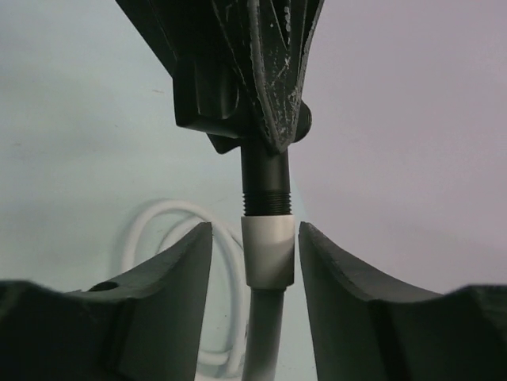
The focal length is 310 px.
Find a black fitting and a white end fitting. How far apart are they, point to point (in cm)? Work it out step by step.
Black fitting: pixel (266, 180), depth ≈ 12.4 cm
White end fitting: pixel (268, 234), depth ≈ 12.2 cm
Gap across the image ≈ 2.1 cm
Depth gap = 12.4 - 12.2 = 0.2 cm
Total distance = √(gap across the image² + depth gap²) = √(2.1² + 0.2²) = 2.1 cm
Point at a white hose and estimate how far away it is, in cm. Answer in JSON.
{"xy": [231, 244], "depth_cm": 49.2}
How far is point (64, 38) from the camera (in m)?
0.386
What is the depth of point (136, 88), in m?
0.456
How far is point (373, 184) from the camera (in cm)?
71.6
